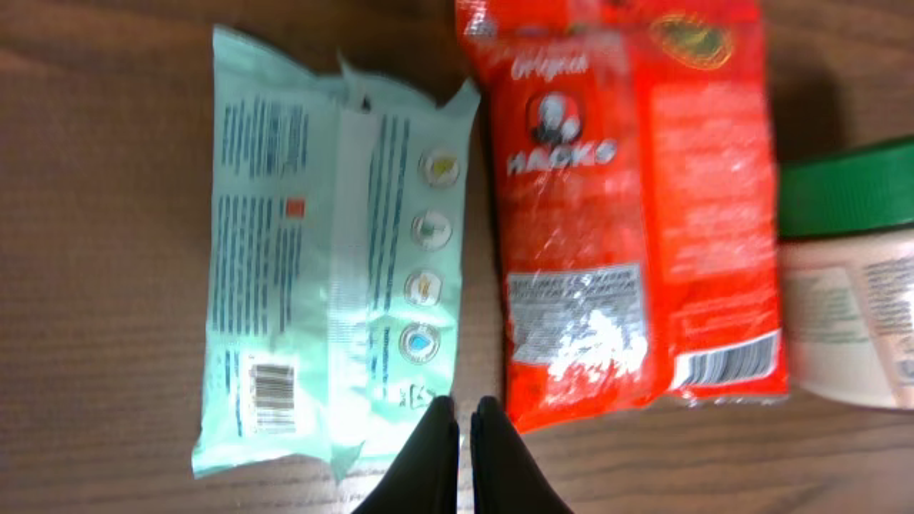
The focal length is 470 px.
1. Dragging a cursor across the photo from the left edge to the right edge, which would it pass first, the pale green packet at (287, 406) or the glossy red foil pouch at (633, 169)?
the pale green packet
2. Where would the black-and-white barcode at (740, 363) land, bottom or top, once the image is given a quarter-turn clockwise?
bottom
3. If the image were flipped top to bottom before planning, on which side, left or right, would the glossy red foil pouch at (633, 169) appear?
right
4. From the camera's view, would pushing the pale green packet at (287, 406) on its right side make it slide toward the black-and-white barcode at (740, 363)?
no
